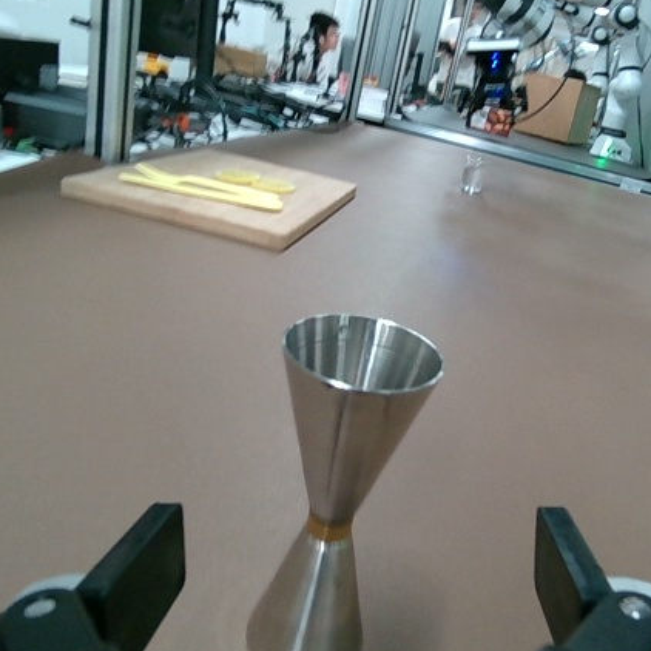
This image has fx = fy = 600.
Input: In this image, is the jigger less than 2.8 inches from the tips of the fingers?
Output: Yes.
